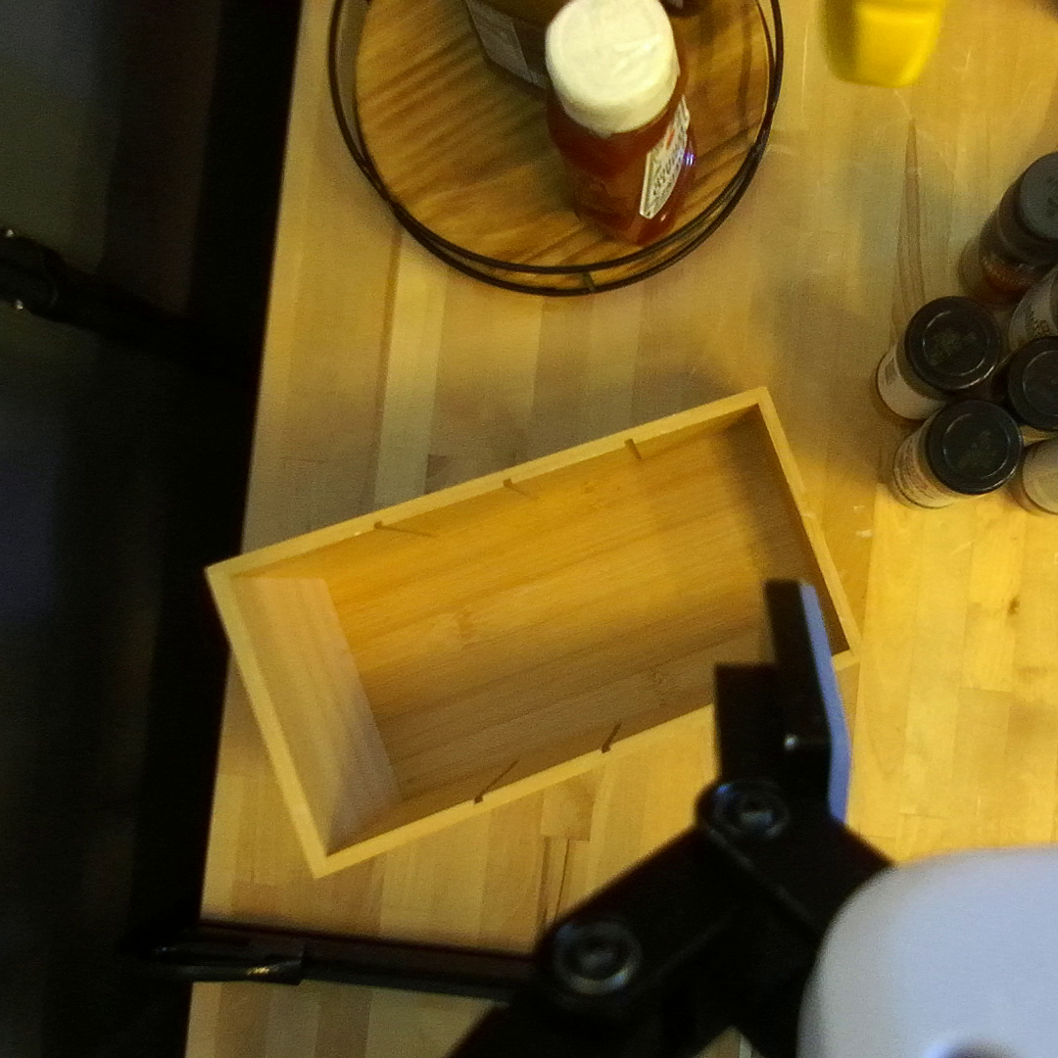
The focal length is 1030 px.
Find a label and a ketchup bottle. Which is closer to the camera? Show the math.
Label: at (669, 152), depth ≈ 46.2 cm
Ketchup bottle: at (616, 72), depth ≈ 40.0 cm
Compare the depths: 40.0 < 46.2
Answer: ketchup bottle
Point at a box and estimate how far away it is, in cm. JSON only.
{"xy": [493, 626], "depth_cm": 57.2}
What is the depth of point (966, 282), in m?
0.578
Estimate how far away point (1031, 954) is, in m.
0.072
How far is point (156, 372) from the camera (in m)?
0.746
